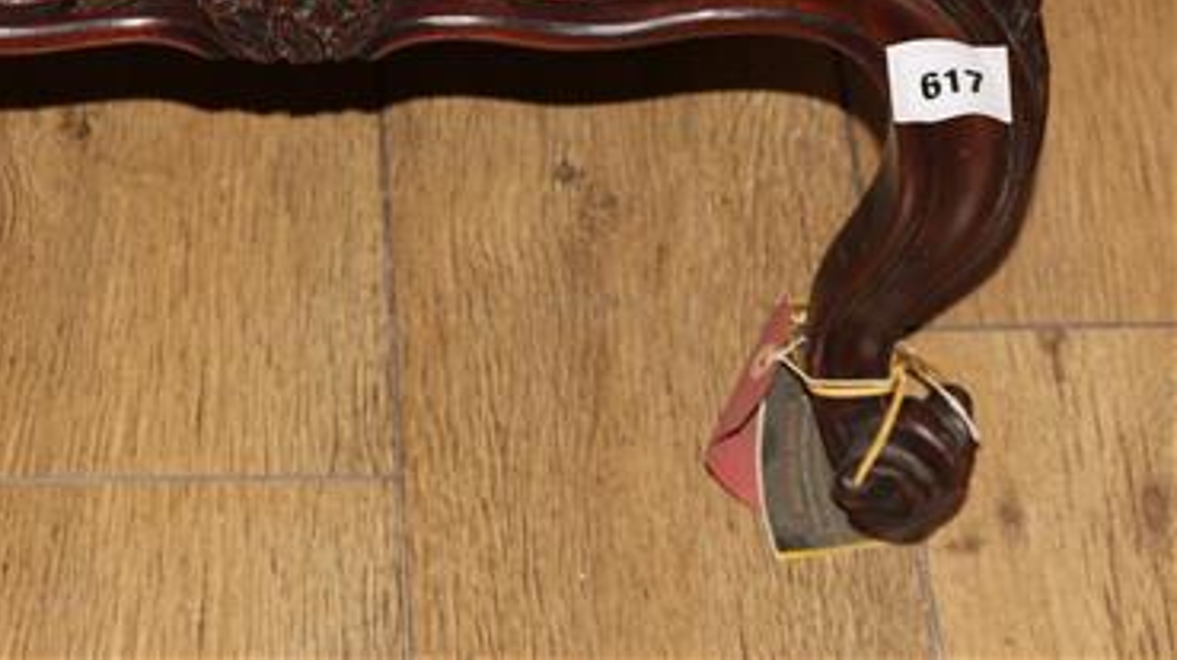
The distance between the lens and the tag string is 5.6 feet.
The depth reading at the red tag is 5.7 feet.
